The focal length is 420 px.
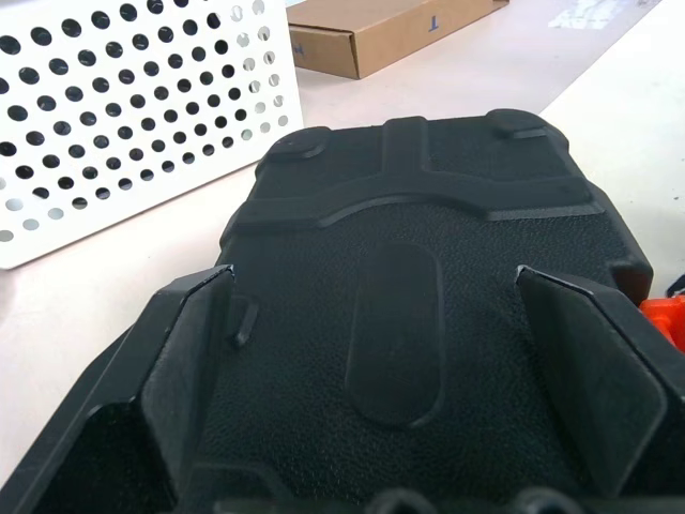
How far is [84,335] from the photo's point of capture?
0.180 metres

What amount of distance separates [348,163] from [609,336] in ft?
0.373

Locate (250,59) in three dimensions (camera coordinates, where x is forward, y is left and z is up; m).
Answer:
(0.265, 0.058, 0.127)

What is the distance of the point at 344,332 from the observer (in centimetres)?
10.2

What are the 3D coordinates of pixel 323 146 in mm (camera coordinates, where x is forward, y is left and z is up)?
(175, 8, 47)

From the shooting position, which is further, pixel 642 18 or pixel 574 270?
pixel 642 18

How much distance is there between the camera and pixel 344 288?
112 millimetres

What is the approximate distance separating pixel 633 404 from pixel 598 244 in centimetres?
5.9

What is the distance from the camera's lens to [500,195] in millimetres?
129

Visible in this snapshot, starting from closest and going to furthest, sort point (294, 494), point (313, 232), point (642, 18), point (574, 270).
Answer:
point (294, 494) → point (574, 270) → point (313, 232) → point (642, 18)

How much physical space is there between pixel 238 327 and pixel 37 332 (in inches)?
5.35

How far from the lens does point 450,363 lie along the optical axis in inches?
3.61

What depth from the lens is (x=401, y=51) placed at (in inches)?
15.25

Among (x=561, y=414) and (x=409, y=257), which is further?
(x=409, y=257)

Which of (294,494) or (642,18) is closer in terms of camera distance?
(294,494)

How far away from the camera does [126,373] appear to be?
6.0 cm

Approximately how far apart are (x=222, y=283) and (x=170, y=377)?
32mm

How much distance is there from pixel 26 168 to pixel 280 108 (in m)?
0.155

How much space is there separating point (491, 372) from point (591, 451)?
0.90 inches

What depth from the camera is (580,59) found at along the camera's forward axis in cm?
32.8

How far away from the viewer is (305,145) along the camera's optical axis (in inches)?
6.94

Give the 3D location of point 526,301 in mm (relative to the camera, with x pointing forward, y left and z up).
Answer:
(97, -42, -9)

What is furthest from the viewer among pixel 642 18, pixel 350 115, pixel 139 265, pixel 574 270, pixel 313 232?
pixel 642 18
